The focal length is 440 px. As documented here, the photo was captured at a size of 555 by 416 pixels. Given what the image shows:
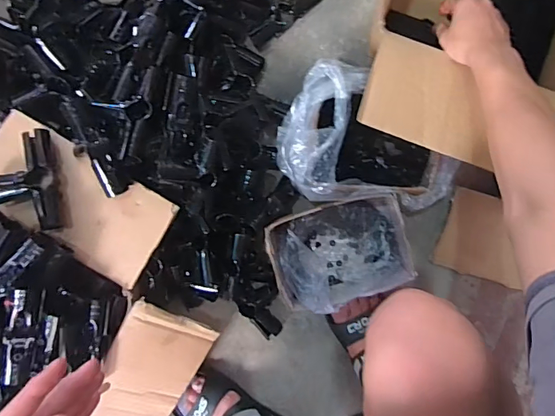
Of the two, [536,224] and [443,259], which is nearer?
[536,224]

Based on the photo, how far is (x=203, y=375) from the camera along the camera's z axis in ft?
2.458

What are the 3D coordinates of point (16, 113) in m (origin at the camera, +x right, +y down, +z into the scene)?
(-0.347, -0.127, 0.632)

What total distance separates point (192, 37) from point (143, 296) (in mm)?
386

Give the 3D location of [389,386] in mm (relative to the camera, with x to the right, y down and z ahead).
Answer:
(96, 151, 365)

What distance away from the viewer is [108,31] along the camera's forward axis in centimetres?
68.4

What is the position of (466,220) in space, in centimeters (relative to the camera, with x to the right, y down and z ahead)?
(31.6, 2.1, 70.4)

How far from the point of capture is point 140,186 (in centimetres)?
63.8

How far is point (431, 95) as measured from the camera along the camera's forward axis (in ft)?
1.871

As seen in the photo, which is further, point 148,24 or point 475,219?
point 475,219

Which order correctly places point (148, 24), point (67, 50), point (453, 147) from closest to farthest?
point (453, 147) → point (148, 24) → point (67, 50)

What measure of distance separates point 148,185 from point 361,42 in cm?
40.7

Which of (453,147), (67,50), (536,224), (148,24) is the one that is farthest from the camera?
(67,50)

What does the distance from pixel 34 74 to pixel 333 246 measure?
520mm

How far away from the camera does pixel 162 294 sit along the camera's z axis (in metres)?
0.687

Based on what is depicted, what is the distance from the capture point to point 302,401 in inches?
30.55

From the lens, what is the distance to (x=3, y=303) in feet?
1.877

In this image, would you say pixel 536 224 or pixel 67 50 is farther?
pixel 67 50

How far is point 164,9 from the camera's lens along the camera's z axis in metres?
0.658

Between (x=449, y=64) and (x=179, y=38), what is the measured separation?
387 millimetres

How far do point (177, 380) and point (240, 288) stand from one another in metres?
0.166

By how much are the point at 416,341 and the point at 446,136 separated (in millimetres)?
312

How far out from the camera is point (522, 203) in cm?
39.7
